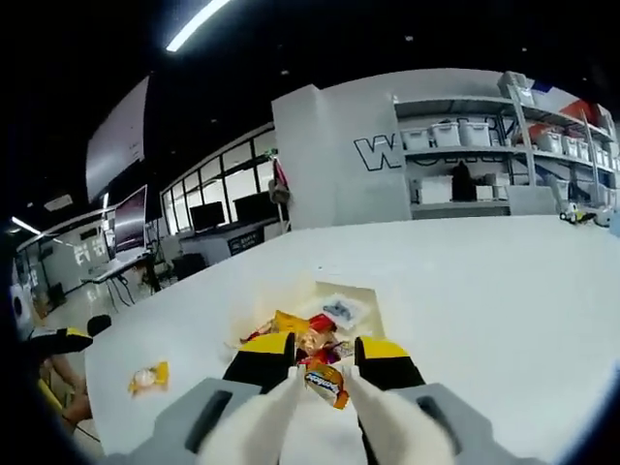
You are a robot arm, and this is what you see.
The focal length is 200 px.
Euclidean the snack-filled tray seen at (359, 294)–the surface at (290, 205) = 2.66 metres.
the wrapped candy seen at (326, 382) vs the snack-filled tray seen at (359, 294) closest = The wrapped candy.
the surface at (198, 248) range from camera = 2.33 metres.
closest between the surface at (423, 102) and the surface at (246, 347) = The surface at (246, 347).
the surface at (442, 160) to the surface at (394, 297) depth separation = 1.76 metres.
the surface at (442, 160) to the wrapped candy seen at (326, 382) straight line = 2.73 metres.
est. distance the surface at (394, 297) to the surface at (176, 192) = 6.33 metres.
farther of the surface at (290, 205) and the surface at (176, 192) = The surface at (176, 192).
